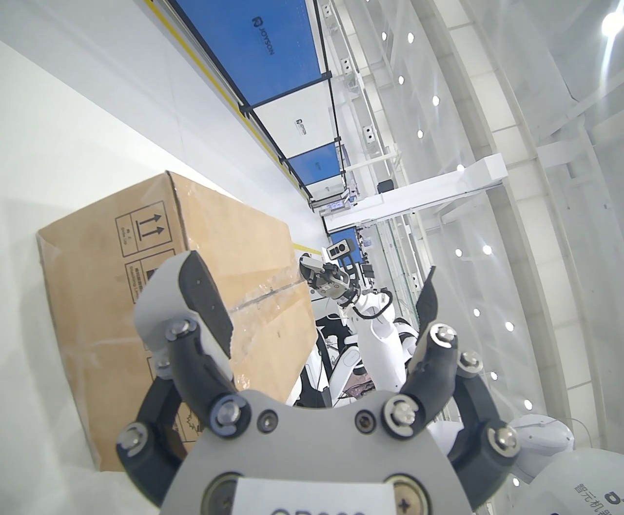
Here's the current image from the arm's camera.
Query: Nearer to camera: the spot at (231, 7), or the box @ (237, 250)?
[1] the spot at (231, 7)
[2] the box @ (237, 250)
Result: [2]
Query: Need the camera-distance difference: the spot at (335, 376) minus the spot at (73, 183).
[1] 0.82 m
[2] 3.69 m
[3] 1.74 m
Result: [3]
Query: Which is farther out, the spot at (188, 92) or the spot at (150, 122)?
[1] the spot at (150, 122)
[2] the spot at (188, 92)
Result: [2]
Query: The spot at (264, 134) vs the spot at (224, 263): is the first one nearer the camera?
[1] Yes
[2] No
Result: [2]
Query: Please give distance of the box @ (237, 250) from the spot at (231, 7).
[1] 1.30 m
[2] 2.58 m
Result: [2]
